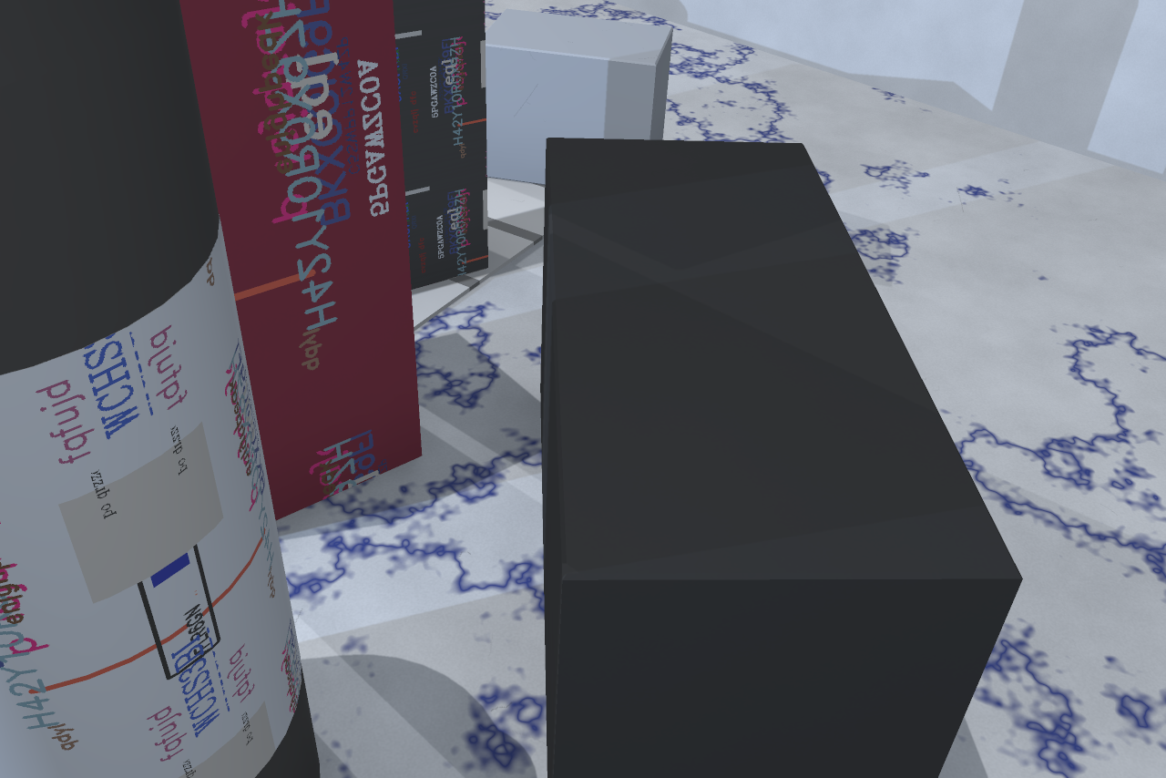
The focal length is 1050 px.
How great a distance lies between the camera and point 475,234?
43.5 centimetres

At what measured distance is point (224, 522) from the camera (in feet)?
0.582

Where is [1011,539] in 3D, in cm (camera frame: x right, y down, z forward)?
(13.6, 4.8, 33.3)

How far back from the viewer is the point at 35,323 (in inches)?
5.25

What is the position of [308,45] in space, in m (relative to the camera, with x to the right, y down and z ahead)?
(-0.066, -0.082, 0.252)

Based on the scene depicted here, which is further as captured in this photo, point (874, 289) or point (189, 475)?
point (874, 289)

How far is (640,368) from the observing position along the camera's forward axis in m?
0.230

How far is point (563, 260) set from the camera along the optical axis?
266 mm

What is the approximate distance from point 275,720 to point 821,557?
11.4 centimetres

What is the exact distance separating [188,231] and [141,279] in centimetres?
1.2

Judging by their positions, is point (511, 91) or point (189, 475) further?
point (511, 91)

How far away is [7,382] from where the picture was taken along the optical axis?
0.135 metres

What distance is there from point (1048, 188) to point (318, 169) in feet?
1.355

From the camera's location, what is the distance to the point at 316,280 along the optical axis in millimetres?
287

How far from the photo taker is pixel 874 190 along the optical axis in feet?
1.739

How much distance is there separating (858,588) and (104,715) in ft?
0.425

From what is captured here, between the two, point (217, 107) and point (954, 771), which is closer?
point (217, 107)
